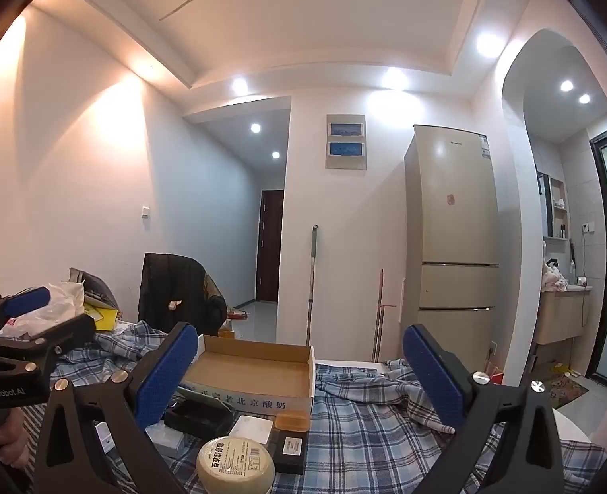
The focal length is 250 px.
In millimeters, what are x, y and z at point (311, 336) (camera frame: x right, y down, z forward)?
(62, 671, 1754)

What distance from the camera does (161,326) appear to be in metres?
1.400

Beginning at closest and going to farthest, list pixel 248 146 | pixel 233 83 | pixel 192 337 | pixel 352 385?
pixel 192 337, pixel 352 385, pixel 233 83, pixel 248 146

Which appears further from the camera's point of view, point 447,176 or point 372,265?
point 372,265

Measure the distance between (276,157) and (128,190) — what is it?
2.461 m

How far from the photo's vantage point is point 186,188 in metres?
2.465

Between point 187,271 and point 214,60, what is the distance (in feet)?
6.145

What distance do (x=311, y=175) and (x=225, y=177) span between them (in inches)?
77.41

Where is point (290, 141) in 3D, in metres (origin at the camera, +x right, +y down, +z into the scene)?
(-0.106, -0.876, 1.901)

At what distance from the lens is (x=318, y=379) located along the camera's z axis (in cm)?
39.8

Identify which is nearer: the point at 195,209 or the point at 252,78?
the point at 252,78

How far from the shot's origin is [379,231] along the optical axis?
1.719m

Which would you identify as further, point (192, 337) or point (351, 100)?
point (351, 100)

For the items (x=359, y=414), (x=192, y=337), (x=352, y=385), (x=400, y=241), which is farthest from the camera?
(x=400, y=241)

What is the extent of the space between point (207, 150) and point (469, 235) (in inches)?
117.03

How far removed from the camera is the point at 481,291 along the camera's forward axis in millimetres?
1100

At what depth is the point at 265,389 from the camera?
0.354 m

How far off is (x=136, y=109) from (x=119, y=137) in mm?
331

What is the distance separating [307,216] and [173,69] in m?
1.787

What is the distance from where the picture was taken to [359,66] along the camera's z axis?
153.9cm

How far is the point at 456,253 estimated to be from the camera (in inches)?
45.19

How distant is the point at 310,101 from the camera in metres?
1.884

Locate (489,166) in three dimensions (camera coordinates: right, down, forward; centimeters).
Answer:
(112.5, -49.6, 110.5)
